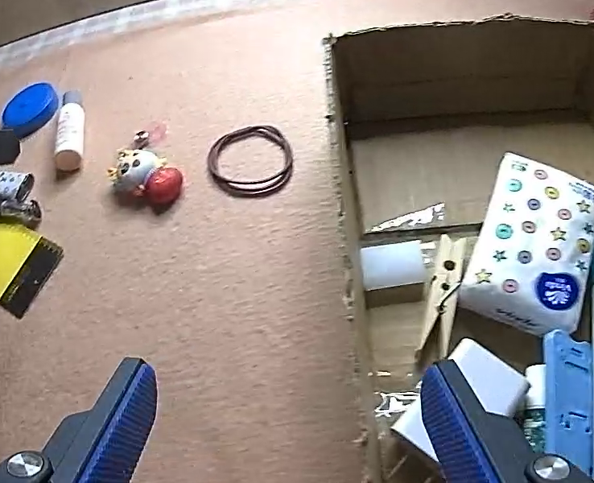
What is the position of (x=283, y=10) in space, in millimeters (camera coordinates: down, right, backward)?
(-184, -10, -368)

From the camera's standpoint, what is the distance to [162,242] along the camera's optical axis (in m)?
0.265

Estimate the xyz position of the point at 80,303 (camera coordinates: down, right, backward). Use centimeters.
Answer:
(3.4, -11.8, -25.2)

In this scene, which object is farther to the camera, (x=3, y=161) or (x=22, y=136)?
(x=22, y=136)

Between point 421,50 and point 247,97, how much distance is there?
12.2 cm

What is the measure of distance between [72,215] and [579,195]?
282 mm

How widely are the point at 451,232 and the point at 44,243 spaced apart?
0.233 metres

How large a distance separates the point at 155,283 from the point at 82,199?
0.087 metres

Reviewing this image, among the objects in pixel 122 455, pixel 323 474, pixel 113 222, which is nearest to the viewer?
pixel 122 455

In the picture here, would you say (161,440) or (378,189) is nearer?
(161,440)

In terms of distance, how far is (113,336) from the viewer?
23.9 centimetres

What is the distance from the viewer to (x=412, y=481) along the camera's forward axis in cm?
18.0

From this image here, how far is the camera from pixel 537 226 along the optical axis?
19.9 centimetres

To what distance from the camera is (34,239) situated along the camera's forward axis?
0.279 m

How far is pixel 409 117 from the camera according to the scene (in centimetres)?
28.0

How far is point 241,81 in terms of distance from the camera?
1.074 feet

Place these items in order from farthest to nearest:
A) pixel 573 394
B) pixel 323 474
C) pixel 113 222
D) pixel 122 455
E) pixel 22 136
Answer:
pixel 22 136 → pixel 113 222 → pixel 323 474 → pixel 573 394 → pixel 122 455

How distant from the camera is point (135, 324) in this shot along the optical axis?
24.1cm

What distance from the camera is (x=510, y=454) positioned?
7.9 centimetres

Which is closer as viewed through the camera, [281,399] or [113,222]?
[281,399]

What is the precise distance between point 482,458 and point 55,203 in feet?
0.963

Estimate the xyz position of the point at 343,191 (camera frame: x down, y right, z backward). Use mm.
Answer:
(-20, 18, -194)

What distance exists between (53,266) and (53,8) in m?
0.306
